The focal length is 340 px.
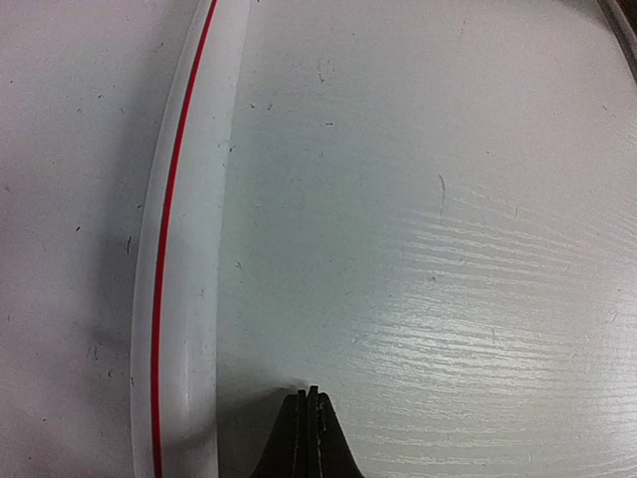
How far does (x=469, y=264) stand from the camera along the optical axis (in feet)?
0.358

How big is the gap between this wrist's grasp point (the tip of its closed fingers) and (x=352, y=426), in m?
0.016

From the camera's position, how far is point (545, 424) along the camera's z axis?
0.295ft

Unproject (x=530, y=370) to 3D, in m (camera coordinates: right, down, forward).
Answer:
(0.079, 0.049, 0.097)

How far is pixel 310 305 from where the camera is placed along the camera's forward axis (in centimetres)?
10.6

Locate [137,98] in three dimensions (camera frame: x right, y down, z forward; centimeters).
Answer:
(-8.0, -6.2, 13.5)

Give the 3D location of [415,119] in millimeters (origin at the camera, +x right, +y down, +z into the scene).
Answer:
(42, -45, 127)

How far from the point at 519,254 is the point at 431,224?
0.037 m

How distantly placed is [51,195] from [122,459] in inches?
4.48

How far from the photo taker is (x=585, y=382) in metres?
0.093

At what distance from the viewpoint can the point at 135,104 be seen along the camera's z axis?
13.4 centimetres

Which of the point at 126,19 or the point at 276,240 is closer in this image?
the point at 276,240

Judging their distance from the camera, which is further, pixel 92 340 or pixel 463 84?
pixel 463 84

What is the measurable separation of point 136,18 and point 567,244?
9.88 inches

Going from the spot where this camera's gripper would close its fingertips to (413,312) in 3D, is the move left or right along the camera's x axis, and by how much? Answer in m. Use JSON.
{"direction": "right", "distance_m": 0.033}

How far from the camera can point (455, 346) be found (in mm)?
101

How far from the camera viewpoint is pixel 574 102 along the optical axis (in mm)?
133

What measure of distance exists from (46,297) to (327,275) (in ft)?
0.373

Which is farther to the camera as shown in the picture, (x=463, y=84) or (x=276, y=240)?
(x=463, y=84)

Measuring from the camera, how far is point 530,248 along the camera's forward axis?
0.110 meters

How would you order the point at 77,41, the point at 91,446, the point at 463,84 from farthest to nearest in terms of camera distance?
the point at 77,41 > the point at 463,84 > the point at 91,446

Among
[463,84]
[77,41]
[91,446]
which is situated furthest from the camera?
[77,41]

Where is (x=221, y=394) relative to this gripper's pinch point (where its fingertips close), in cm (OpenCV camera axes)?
(-2.9, 0.0, 0.4)

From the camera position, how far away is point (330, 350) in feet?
0.334

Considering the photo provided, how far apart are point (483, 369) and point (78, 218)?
6.45 inches

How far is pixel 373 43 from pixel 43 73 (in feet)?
0.641

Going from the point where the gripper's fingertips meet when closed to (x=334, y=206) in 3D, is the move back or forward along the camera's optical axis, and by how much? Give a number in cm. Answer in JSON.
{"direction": "forward", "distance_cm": 2.3}
